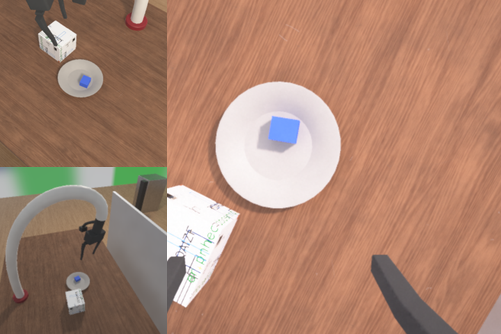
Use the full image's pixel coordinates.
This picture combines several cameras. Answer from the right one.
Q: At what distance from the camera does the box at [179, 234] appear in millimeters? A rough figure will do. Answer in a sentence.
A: From the lens, the box at [179, 234] is about 310 mm away.
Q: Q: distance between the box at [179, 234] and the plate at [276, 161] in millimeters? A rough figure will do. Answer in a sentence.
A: A straight line from the box at [179, 234] to the plate at [276, 161] would be 148 mm long.
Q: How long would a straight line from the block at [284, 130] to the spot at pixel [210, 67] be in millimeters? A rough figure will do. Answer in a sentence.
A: In the real scene, the block at [284, 130] and the spot at pixel [210, 67] are separated by 134 mm, point to point.
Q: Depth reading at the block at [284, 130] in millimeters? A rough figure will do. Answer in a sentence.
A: The range from the camera to the block at [284, 130] is 366 mm.
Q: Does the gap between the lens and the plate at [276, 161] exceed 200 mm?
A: Yes
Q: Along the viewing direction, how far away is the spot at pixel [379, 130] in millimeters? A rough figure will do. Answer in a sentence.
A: Seen from the camera, the spot at pixel [379, 130] lies at a depth of 398 mm.
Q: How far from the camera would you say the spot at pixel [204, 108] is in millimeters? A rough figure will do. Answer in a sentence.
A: From where the picture was taken, the spot at pixel [204, 108] is about 382 mm away.
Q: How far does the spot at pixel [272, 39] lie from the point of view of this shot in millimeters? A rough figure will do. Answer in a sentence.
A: The estimated depth of the spot at pixel [272, 39] from the camera is 383 mm.
